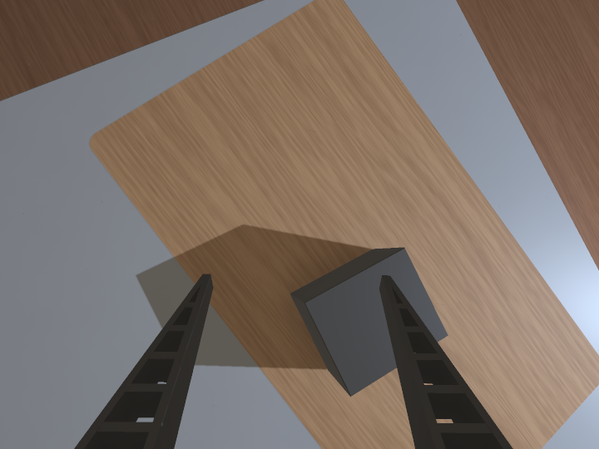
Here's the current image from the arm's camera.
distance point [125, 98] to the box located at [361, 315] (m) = 0.311
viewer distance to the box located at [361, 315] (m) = 0.307
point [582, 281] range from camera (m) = 0.441
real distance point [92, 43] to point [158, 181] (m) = 1.006
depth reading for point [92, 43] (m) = 1.081
